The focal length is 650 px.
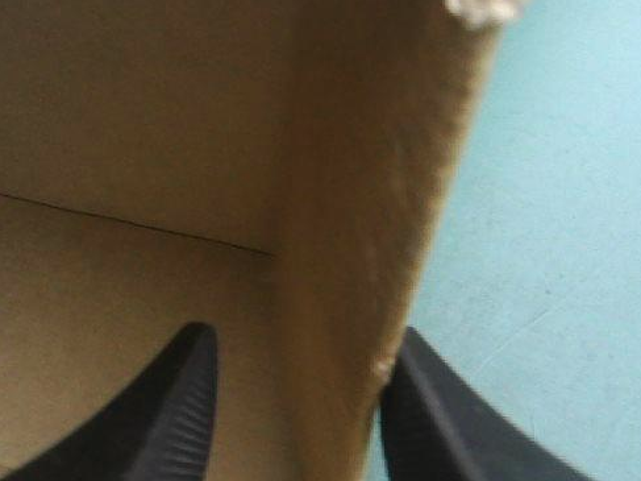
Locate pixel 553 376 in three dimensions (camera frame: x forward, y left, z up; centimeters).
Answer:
(24.8, -8.5, -4.9)

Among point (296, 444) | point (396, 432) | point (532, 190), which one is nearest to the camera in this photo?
point (396, 432)

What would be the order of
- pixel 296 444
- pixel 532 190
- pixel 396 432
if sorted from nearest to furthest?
pixel 396 432 < pixel 296 444 < pixel 532 190

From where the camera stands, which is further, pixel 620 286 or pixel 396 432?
pixel 620 286

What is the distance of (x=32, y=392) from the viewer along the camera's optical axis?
0.754 ft

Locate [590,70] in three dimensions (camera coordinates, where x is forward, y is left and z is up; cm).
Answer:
(33.2, -13.6, 8.6)

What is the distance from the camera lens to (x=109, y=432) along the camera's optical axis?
0.268ft

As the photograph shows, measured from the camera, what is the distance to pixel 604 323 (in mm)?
260

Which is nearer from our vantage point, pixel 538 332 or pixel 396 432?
pixel 396 432

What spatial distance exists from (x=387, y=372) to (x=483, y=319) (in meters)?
0.15

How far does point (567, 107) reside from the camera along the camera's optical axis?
1.047 feet

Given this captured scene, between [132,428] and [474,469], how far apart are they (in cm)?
4.2

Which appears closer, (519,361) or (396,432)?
(396,432)

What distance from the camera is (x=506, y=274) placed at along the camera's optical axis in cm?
27.0

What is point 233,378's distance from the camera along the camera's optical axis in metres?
0.23

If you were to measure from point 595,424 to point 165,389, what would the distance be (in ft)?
0.63

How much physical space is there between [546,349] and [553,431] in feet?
0.10

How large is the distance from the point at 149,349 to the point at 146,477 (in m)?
0.17

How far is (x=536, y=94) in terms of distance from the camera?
324 millimetres

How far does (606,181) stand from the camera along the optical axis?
0.30 m

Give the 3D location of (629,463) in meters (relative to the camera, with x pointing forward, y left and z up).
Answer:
(0.233, -0.104, -0.075)

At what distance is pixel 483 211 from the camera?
28.7 centimetres

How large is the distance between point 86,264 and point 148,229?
2.7cm
